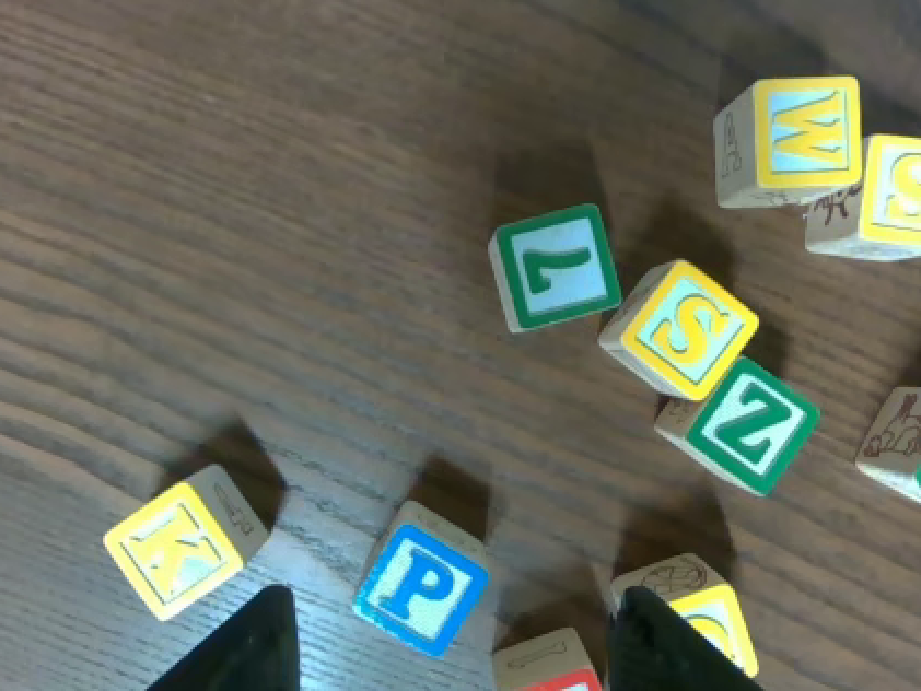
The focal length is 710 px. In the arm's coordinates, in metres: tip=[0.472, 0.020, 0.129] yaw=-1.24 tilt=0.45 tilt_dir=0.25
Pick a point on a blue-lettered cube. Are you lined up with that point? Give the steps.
Blue-lettered cube: at (427, 565)
Spot straight below the gripper: (430, 476)
Offset right in the image ≈ -0.001 m
Offset up in the image ≈ -0.021 m
Image right, in the arm's axes = (cos(yaw), sin(yaw)) = (cos(-1.24), sin(-1.24)) = (0.325, -0.946)
Image up, in the arm's axes = (-sin(yaw), cos(yaw)) = (0.946, 0.325)
Move = offset right * image right + offset up * image up = -0.001 * (0.325, -0.946) + (-0.021) * (0.946, 0.325) = (-0.020, -0.006) m
Target = tip + move = (0.472, 0.020) + (-0.020, -0.006) = (0.452, 0.014) m
Length of the move = sqrt((-0.020)^2 + (-0.006)^2) = 0.021 m
Lined up (within 0.02 m)? 0.021 >= 0.02, so no
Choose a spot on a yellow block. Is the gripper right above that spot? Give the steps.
Yellow block: at (169, 547)
Spot straight below the gripper: (430, 476)
Offset right in the image ≈ -0.073 m
Offset up in the image ≈ -0.016 m
Image right, in the arm's axes = (cos(yaw), sin(yaw)) = (cos(-1.24), sin(-1.24)) = (0.325, -0.946)
Image up, in the arm's axes = (-sin(yaw), cos(yaw)) = (0.946, 0.325)
Move = offset right * image right + offset up * image up = -0.073 * (0.325, -0.946) + (-0.016) * (0.946, 0.325) = (-0.039, 0.064) m
Target = tip + move = (0.472, 0.020) + (-0.039, 0.064) = (0.433, 0.084) m
Length of the move = sqrt((-0.039)^2 + 0.064^2) = 0.075 m
Lined up (within 0.02 m)? 0.075 >= 0.02, so no
